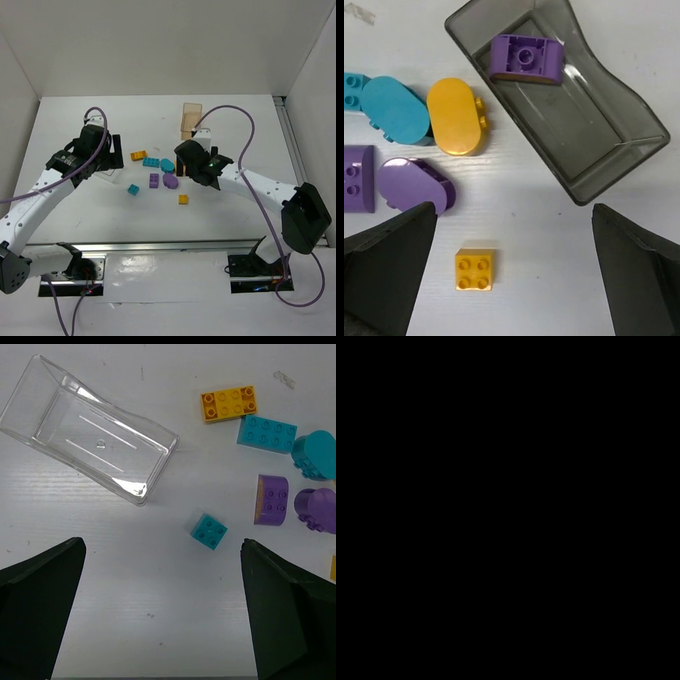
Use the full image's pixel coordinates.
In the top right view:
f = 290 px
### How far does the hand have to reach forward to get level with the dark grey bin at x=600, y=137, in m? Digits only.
0.112

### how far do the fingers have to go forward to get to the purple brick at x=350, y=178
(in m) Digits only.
0.074

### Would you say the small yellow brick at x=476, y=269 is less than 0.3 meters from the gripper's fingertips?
yep

